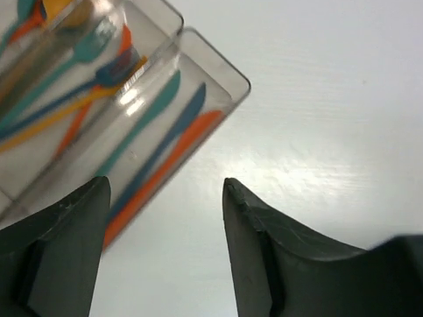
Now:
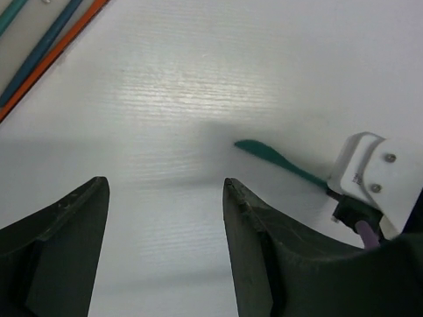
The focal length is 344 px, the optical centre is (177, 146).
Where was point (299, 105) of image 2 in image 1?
[361, 240]
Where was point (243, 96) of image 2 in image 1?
hidden
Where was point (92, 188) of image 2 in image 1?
on the gripper
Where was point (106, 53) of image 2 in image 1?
[178, 196]
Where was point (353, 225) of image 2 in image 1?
out of view
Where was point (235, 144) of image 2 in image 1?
hidden
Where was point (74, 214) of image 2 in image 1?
on the gripper
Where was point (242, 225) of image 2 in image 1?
on the gripper
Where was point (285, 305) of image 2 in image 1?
on the gripper
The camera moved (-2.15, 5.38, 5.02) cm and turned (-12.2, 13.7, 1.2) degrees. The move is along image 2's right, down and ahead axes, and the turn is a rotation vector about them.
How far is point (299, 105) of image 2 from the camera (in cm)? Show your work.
Match in image 1: (361, 240)
Lens distortion: small
Corrected for the turn = (361, 240) rotated by (12.2, -13.7, -1.2) degrees = (262, 157)
Shift in y = 157 - 105 = 52 px
Pixels from centre = 157 - 146 = 11 px
Depth = (focal length * move down - pixels from centre * move ahead) / shift = (344 * 5.38 - 11 * 5.02) / 52 = (1850.72 - 55.22) / 52 = 1795.5 / 52 = 34.5 cm
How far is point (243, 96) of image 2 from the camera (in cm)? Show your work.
Match in image 1: hidden, so can't triangulate
Depth by eye: about 31.9 cm
